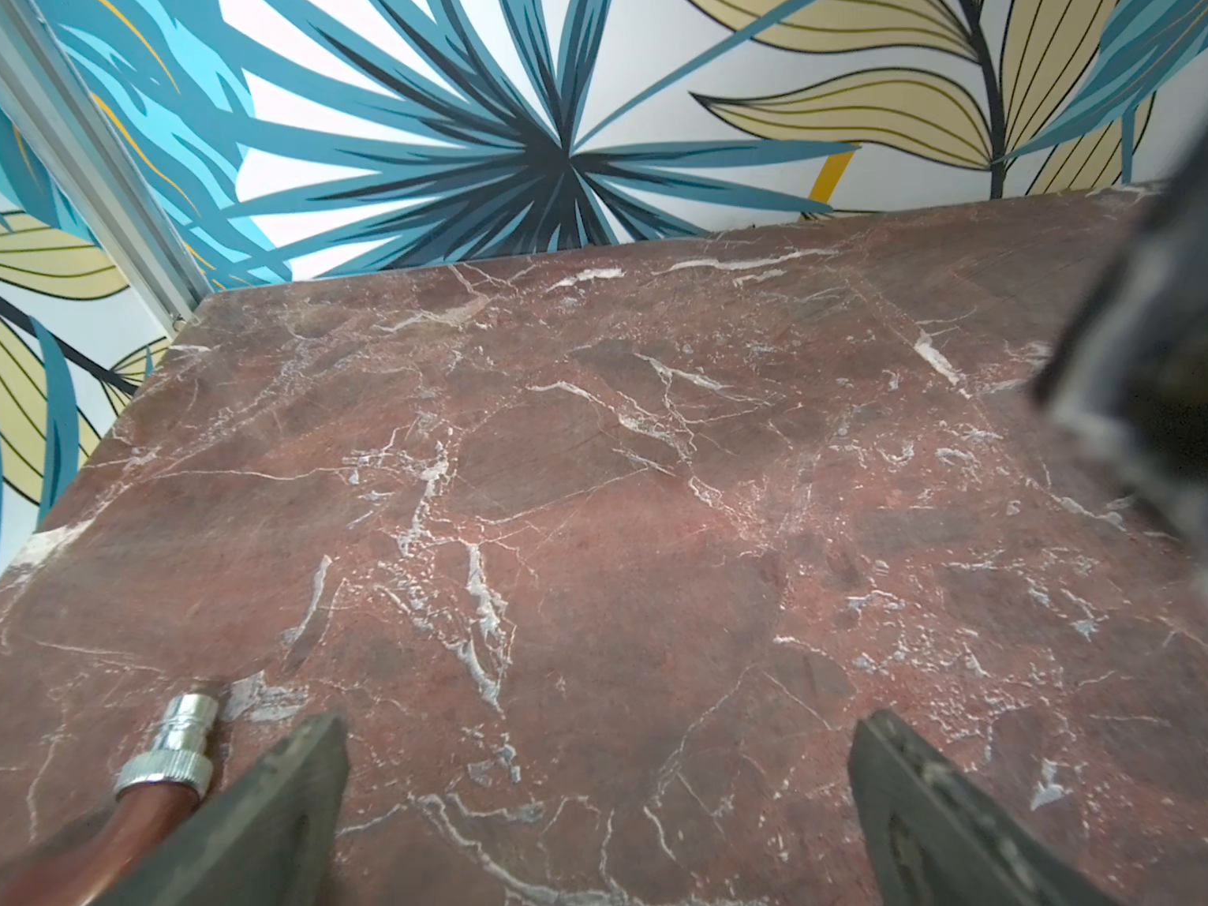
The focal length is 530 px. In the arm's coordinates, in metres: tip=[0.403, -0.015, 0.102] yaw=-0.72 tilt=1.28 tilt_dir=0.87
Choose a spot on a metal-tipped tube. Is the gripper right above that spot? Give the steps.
Metal-tipped tube: at (170, 755)
Going straight down, the gripper lands at: (611, 852)
Gap right in the image ≈ -0.139 m
Gap up in the image ≈ 0.022 m
Image right, in the arm's axes = (cos(yaw), sin(yaw)) = (cos(-0.72), sin(-0.72)) = (0.752, -0.659)
Image up, in the arm's axes = (-sin(yaw), cos(yaw)) = (0.659, 0.752)
Move = gap right * image right + gap up * image up = -0.139 * (0.752, -0.659) + 0.022 * (0.659, 0.752) = (-0.090, 0.108) m
New position = tip + move = (0.403, -0.015) + (-0.090, 0.108) = (0.313, 0.093) m
Length of the move = sqrt((-0.090)^2 + 0.108^2) = 0.141 m
Lined up (within 0.02 m)? 0.141 >= 0.02, so no
